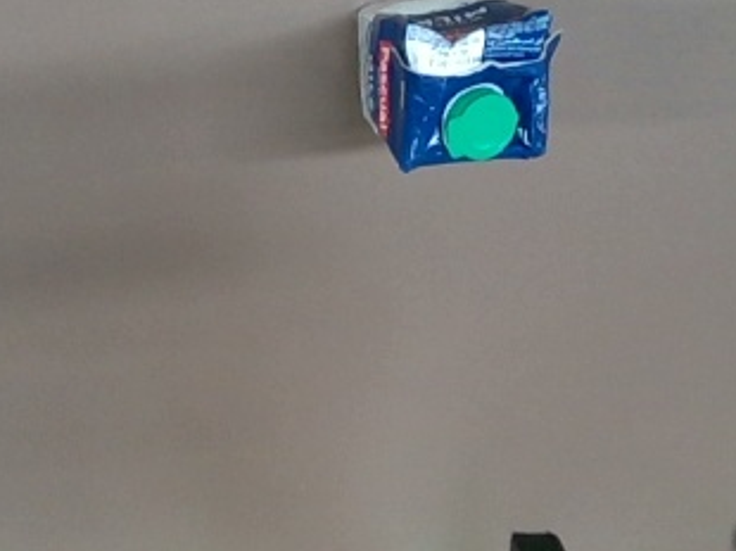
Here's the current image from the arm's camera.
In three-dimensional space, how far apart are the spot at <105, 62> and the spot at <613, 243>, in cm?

36.3

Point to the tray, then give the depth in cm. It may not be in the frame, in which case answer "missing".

missing

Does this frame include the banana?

no

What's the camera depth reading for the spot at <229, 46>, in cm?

57.3

